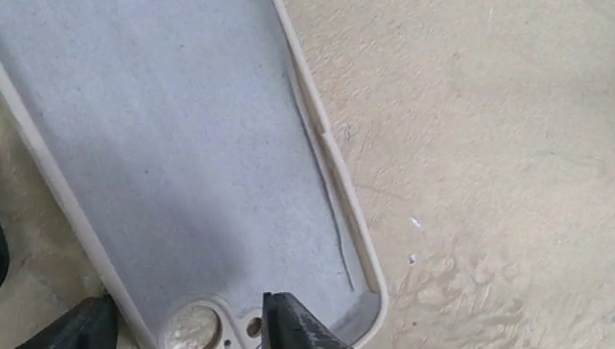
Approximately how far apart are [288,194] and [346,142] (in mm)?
27

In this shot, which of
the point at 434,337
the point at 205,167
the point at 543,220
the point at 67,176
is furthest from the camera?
the point at 543,220

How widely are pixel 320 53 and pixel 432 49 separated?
4.6 cm

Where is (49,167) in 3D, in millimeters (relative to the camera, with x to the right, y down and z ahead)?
(-64, -2, 132)

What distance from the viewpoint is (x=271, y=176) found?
0.168m

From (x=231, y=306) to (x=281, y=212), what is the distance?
0.032 meters

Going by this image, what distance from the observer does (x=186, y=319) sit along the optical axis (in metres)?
0.156

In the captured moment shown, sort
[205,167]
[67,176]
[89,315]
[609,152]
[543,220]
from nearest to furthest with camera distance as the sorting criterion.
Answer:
[89,315] < [67,176] < [205,167] < [543,220] < [609,152]

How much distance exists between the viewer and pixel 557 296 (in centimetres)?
25.4

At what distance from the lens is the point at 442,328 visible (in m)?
0.217

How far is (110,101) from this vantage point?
0.456 ft

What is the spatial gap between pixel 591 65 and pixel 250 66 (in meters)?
0.159

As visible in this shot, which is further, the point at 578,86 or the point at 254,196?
the point at 578,86

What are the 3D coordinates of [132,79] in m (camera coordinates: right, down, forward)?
(-0.045, -0.024, 0.142)

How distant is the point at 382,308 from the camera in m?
0.196

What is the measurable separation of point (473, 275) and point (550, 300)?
0.051m

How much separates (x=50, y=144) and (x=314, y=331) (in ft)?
0.253

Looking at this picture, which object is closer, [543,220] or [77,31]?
[77,31]

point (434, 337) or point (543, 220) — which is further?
point (543, 220)

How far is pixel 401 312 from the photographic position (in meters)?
0.205

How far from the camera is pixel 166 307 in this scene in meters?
0.153

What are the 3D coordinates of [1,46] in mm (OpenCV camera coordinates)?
(-71, -30, 124)

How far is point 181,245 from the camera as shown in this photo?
0.154m
